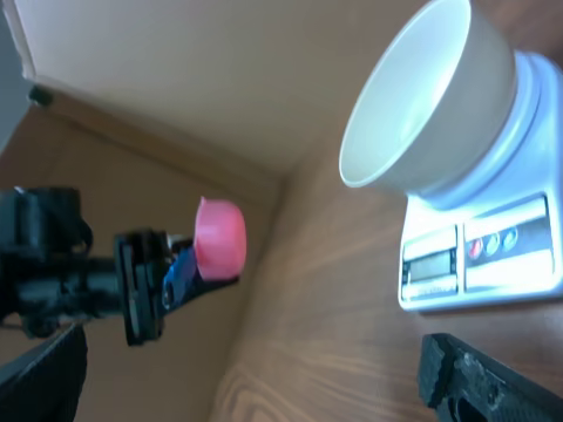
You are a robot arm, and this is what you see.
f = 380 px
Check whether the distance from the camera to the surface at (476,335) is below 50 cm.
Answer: yes
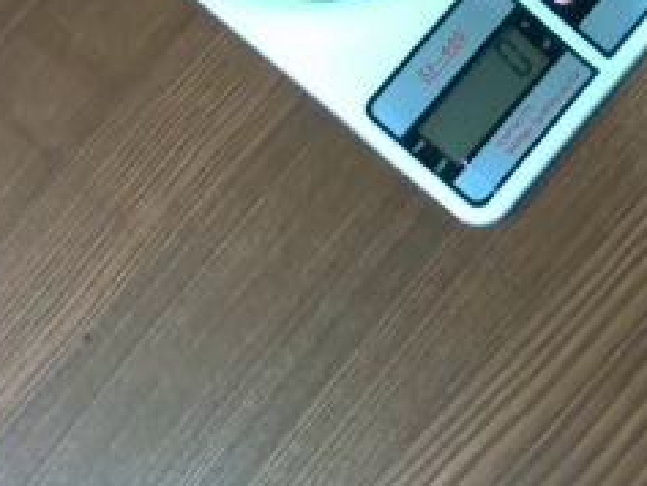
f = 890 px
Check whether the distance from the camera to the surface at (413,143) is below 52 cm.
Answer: yes
